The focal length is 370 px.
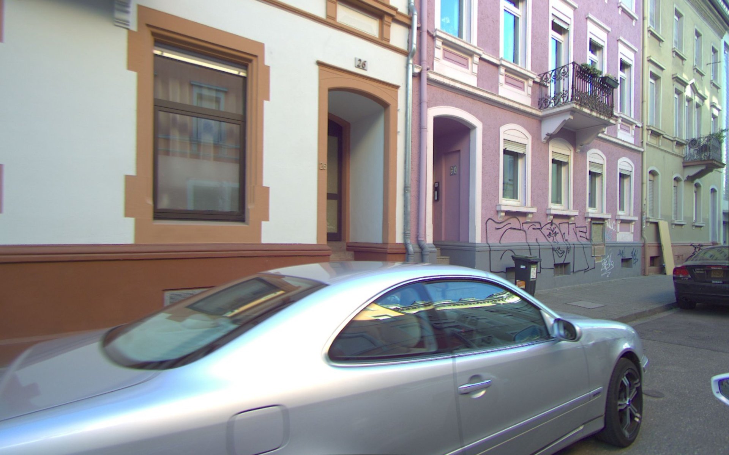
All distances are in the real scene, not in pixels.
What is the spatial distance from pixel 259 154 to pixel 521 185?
6.70 meters

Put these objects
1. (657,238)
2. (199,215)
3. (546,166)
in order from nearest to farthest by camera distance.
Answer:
(199,215) < (546,166) < (657,238)

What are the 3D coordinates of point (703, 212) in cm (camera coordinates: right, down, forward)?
(1621, -82, 1804)

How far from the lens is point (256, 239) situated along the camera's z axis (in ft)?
17.7

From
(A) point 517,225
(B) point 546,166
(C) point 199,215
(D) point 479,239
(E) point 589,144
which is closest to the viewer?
(C) point 199,215

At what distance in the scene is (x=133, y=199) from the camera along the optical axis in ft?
14.8

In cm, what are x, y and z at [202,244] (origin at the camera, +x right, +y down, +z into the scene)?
(-216, 18, 491)

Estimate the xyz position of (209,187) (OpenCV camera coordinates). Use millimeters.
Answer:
(-2251, -581, 5340)

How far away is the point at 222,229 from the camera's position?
16.8 feet

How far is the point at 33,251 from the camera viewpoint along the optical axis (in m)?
3.94

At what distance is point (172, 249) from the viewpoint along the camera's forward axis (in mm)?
4673

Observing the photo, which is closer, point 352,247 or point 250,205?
point 250,205

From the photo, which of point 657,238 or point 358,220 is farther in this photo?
point 657,238

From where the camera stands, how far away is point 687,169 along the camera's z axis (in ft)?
51.8

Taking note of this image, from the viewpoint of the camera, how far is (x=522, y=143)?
9304 mm

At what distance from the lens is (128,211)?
4.47 m

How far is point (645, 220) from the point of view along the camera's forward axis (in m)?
13.7

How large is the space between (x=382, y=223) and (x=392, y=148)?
52.5 inches

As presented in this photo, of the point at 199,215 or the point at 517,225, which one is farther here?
the point at 517,225

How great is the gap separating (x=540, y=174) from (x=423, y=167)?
417 cm

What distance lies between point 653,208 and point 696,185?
5.48 meters

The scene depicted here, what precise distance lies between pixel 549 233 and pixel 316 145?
7121mm

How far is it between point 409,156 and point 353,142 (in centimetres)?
129
